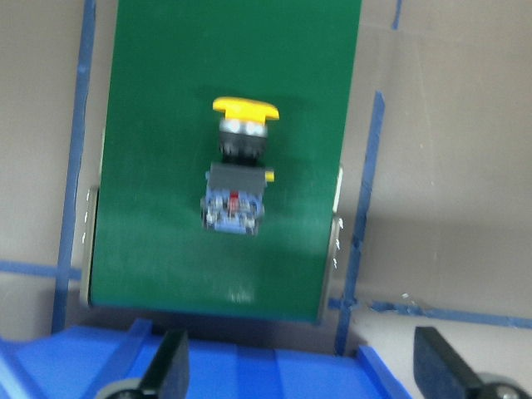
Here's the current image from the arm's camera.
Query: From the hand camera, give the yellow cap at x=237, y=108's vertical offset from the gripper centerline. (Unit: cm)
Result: Roughly 10 cm up.
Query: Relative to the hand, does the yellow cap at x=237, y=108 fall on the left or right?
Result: For the yellow cap at x=237, y=108, it's left.
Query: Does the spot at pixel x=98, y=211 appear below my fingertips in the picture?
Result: No.
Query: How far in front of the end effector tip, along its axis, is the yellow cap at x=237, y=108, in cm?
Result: Approx. 8 cm.
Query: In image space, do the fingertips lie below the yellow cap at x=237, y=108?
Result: Yes.
